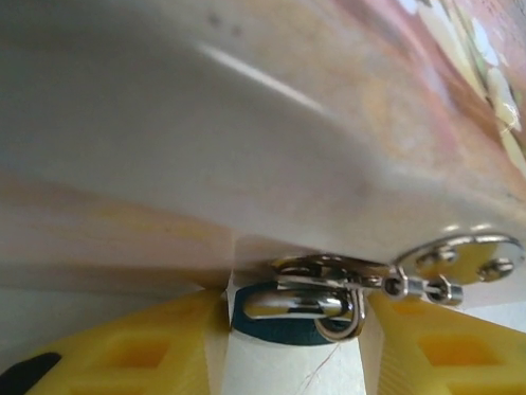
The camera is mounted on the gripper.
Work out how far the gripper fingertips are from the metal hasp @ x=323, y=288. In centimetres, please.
1.4
